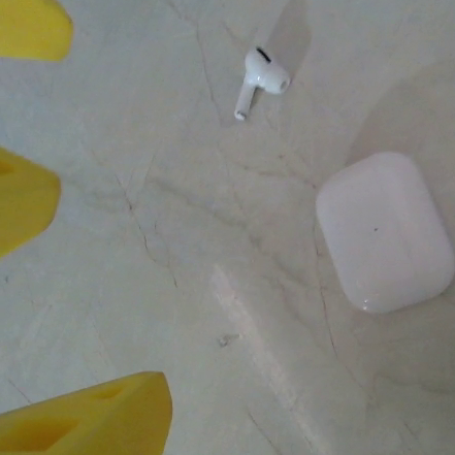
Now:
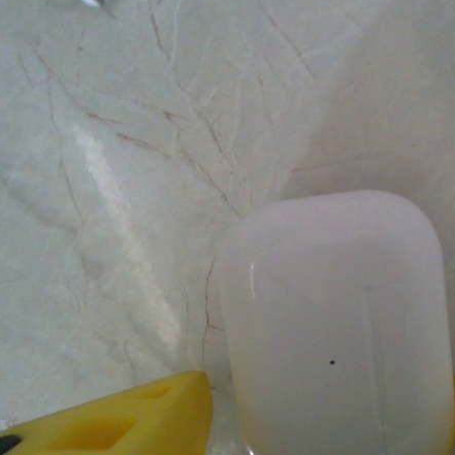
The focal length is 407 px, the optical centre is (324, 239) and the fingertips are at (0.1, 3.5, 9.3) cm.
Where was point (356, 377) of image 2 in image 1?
[388, 233]
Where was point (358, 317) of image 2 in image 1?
[382, 204]
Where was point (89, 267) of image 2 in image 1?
[254, 241]
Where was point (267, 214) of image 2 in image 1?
[331, 177]
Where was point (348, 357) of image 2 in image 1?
[383, 226]
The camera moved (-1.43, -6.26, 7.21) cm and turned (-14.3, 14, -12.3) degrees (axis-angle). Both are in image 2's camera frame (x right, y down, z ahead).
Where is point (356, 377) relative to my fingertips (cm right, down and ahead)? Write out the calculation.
Same point in image 1: (388, 233)
Lens distortion: small
Without the rotation = (388, 233) rotated by (14.3, -14, 12.3) degrees = (300, 133)
Shift in y = 133 - 377 = -244 px
Pixels from centre = 133 - 239 = -106 px
Depth = (focal length × move down - pixels from centre × move ahead) / shift = (407 × (-6.26) - (-106) × 7.21) / (-244) = (-2547.82 - (-764.26)) / (-244) = -1783.56 / (-244) = 7.3 cm
Right of the camera = (x - centre x) × depth / focal length = (356 - 324) × 7.3 / 407 = 0.6 cm
Down from the camera = (y - centre y) × depth / focal length = (377 - 239) × 7.3 / 407 = 2.5 cm
From the fingertips = (right, down, depth) - fingertips = (0.6, 2.5, 7.3) - (0.1, 3.5, 9.3) = (0.5, -1.0, -2.0) cm
Would the fingertips close on that exact spot? maybe
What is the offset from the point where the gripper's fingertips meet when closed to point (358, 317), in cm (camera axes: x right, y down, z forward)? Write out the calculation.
Same point in image 1: (382, 204)
Lens distortion: small
Without the rotation = (382, 204) rotated by (14.3, -14, 12.3) degrees = (300, 101)
Shift in y = 101 - 317 = -216 px
Pixels from centre = 101 - 239 = -138 px
Depth = (focal length × move down - pixels from centre × move ahead) / shift = (407 × (-6.26) - (-138) × 7.21) / (-216) = (-2547.82 - (-994.98)) / (-216) = -1552.84 / (-216) = 7.2 cm
Right of the camera = (x - centre x) × depth / focal length = (358 - 324) × 7.2 / 407 = 0.6 cm
Down from the camera = (y - centre y) × depth / focal length = (317 - 239) × 7.2 / 407 = 1.4 cm
From the fingertips = (right, down, depth) - fingertips = (0.6, 1.4, 7.2) - (0.1, 3.5, 9.3) = (0.5, -2.1, -2.1) cm
Would the fingertips close on that exact spot? no
